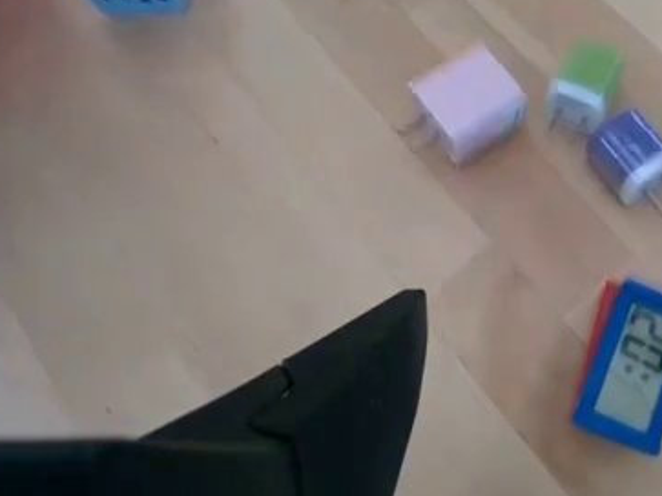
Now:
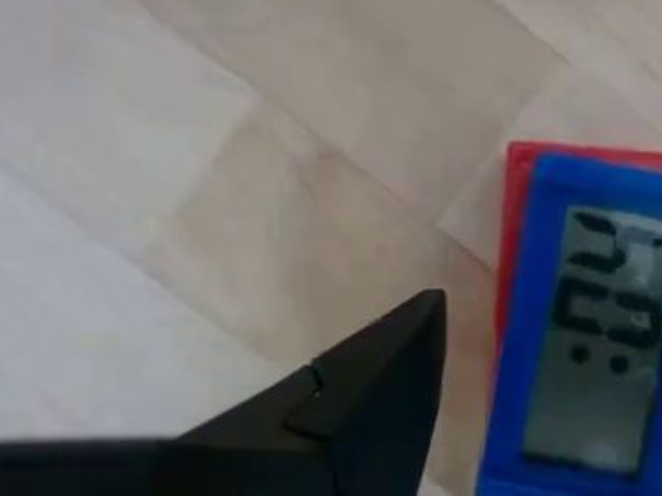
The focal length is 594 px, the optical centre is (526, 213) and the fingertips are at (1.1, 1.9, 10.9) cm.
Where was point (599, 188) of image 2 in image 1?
[647, 298]
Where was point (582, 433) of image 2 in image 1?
[623, 407]
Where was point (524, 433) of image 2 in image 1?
[597, 401]
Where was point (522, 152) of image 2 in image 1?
[611, 287]
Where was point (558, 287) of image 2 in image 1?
[624, 336]
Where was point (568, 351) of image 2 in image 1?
[623, 366]
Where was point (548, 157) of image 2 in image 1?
[628, 282]
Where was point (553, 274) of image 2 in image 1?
[622, 330]
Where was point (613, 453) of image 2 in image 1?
[636, 420]
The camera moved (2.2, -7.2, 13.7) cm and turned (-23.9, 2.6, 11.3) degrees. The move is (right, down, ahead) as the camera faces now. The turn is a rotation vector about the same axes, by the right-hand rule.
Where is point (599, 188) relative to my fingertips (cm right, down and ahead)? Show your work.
In image 1: (647, 298)
Lens distortion: small
Corrected for the turn = (647, 298) rotated by (23.9, -2.6, -11.3) degrees = (612, 23)
Parallax in y = 23 - 188 = -165 px
Pixels from centre = 23 - 213 = -190 px
Depth = (focal length * move down - pixels from centre * move ahead) / parallax = (594 * (-7.2) - (-190) * 13.7) / (-165) = (-4276.8 - (-2603)) / (-165) = -1673.8 / (-165) = 10.1 cm
Right of the camera = (x - centre x) * depth / focal length = (599 - 526) * 10.1 / 594 = 1.2 cm
Down from the camera = (y - centre y) * depth / focal length = (188 - 213) * 10.1 / 594 = -0.4 cm
From the fingertips = (right, down, depth) - fingertips = (1.2, -0.4, 10.1) - (1.1, 1.9, 10.9) = (0.1, -2.3, -0.8) cm
Between the fingers? no
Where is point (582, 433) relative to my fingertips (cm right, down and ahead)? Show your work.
In image 1: (623, 407)
Lens distortion: small
Corrected for the turn = (623, 407) rotated by (23.9, -2.6, -11.3) degrees = (603, 135)
Parallax in y = 135 - 433 = -298 px
Pixels from centre = 135 - 213 = -78 px
Depth = (focal length * move down - pixels from centre * move ahead) / parallax = (594 * (-7.2) - (-78) * 13.7) / (-298) = (-4276.8 - (-1068.6)) / (-298) = -3208.2 / (-298) = 10.8 cm
Right of the camera = (x - centre x) * depth / focal length = (582 - 526) * 10.8 / 594 = 1.0 cm
Down from the camera = (y - centre y) * depth / focal length = (433 - 213) * 10.8 / 594 = 4.0 cm
From the fingertips = (right, down, depth) - fingertips = (1.0, 4.0, 10.8) - (1.1, 1.9, 10.9) = (-0.1, 2.1, -0.1) cm
Between the fingers? no
